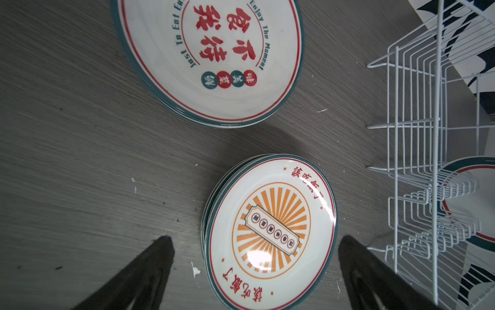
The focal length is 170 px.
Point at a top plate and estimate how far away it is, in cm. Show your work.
Position in the image: (215, 55)
Opposite edges: (132, 63), (300, 63)
Apparent size = 300 − 132 = 168 px
True size ≈ 17.8 cm
Distance from the camera = focal length × true size ÷ apparent size = 170 × 17.8 ÷ 168 = 18.0 cm
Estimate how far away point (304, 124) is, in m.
0.28
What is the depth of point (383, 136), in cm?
36.1
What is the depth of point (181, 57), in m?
0.18
